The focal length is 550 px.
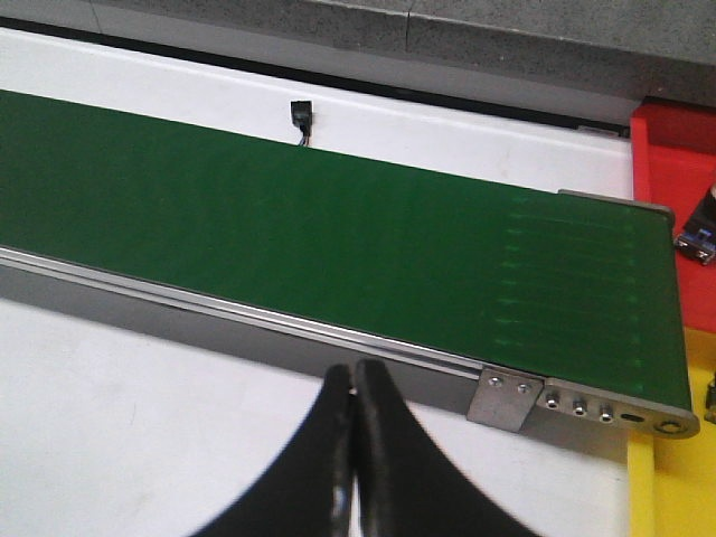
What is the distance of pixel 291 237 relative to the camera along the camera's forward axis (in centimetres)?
36.2

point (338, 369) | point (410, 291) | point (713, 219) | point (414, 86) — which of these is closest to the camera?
point (338, 369)

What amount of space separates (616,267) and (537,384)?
0.101 meters

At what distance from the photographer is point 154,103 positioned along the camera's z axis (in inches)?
22.38

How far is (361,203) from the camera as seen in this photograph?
1.252 feet

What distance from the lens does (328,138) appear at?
1.751ft

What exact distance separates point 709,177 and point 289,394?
0.421 m

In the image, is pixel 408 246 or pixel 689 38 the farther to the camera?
pixel 689 38

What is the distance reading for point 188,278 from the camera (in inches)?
13.44

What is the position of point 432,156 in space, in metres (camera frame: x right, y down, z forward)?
(0.073, -0.093, 0.519)

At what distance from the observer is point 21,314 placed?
407mm

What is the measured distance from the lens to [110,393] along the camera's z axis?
0.368 meters

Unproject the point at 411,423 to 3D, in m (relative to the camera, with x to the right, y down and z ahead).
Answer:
(0.009, 0.027, 0.088)

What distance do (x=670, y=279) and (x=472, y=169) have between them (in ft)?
0.683

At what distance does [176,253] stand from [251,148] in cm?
10.8

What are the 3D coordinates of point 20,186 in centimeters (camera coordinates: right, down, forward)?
(-23.6, -4.9, 39.3)

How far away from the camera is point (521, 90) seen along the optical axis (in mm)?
536

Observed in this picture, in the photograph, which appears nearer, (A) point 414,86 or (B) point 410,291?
(B) point 410,291

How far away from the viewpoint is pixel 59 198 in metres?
0.385

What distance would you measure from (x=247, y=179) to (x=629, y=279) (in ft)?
0.857

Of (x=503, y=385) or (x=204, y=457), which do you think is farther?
(x=204, y=457)

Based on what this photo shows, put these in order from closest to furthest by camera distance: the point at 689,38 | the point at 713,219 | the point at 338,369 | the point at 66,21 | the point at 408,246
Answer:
the point at 338,369
the point at 408,246
the point at 713,219
the point at 689,38
the point at 66,21

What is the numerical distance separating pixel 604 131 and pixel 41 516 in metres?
0.551
